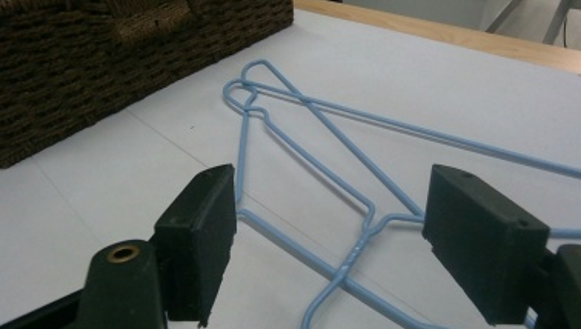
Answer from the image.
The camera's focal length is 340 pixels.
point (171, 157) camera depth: 285 millimeters
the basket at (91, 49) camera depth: 303 millimeters
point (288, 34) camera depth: 439 millimeters
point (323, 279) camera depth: 191 millimeters
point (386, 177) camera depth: 239 millimeters
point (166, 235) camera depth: 70 millimeters
